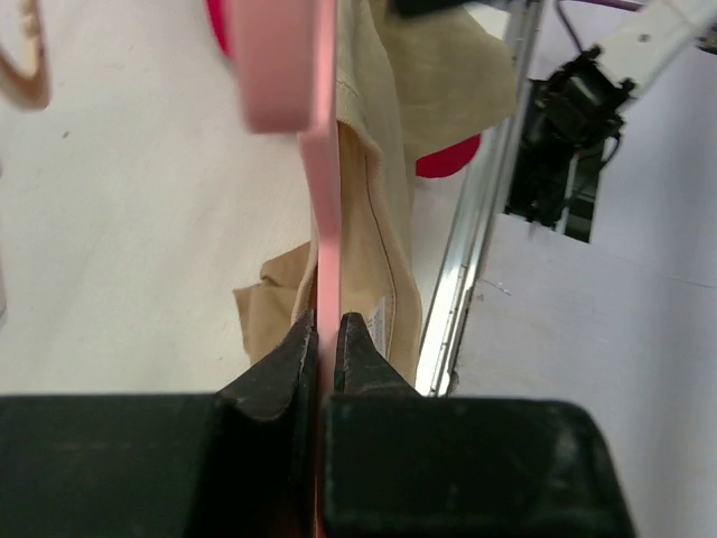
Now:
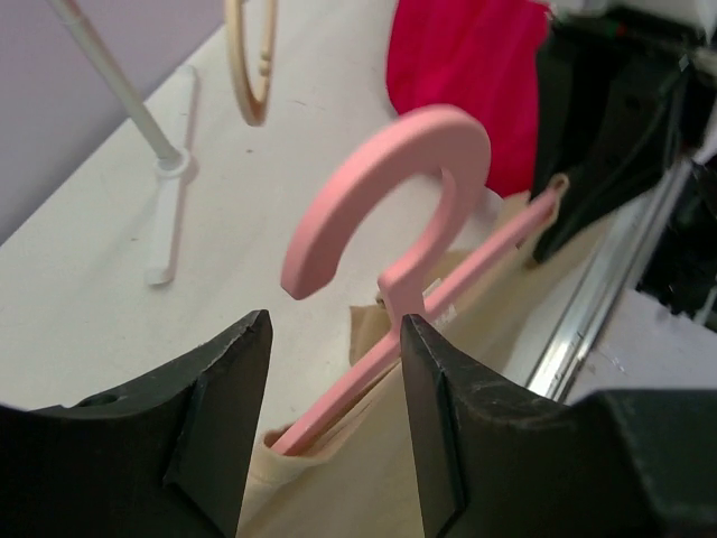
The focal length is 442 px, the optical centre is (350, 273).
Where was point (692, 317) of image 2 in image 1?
[554, 229]
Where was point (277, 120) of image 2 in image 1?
[91, 92]
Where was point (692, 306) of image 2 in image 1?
[552, 219]
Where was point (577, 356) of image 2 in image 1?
[465, 288]
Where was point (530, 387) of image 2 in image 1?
[429, 327]
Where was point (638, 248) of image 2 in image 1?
[499, 171]
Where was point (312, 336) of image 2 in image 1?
[196, 335]
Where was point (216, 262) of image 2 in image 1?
[58, 277]
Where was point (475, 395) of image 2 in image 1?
on the gripper
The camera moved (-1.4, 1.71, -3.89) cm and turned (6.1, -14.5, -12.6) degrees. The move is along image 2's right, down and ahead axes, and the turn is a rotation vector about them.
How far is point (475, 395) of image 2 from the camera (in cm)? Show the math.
Match in image 1: it moves with the camera, so can't triangulate
Depth ≈ 7.8 cm
